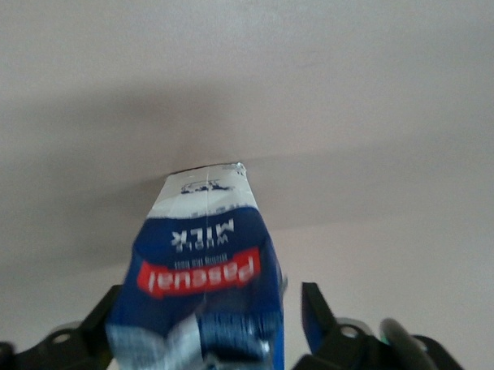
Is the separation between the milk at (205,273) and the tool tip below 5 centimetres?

yep

